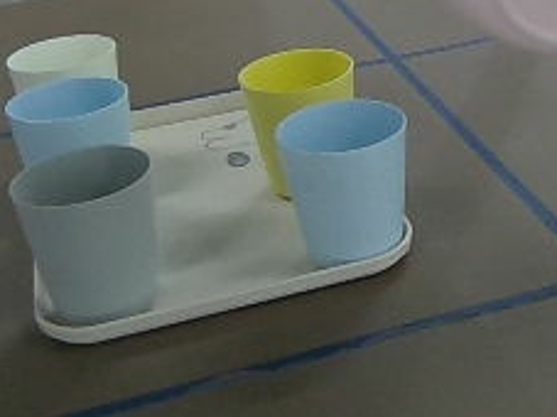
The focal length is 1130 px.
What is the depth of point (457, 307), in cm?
62.6
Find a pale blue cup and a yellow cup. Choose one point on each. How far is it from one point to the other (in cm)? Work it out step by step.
Pale blue cup: pixel (339, 145), depth ≈ 69.1 cm
Yellow cup: pixel (285, 79), depth ≈ 78.0 cm
Offset in the image plane ≈ 5.8 cm
Depth offset = 78.0 - 69.1 = 8.9 cm
Straight-line distance = √(offset in the image plane² + depth offset²) = √(5.8² + 8.9²) = 10.6 cm
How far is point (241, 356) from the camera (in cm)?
60.0
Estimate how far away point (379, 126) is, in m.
0.682
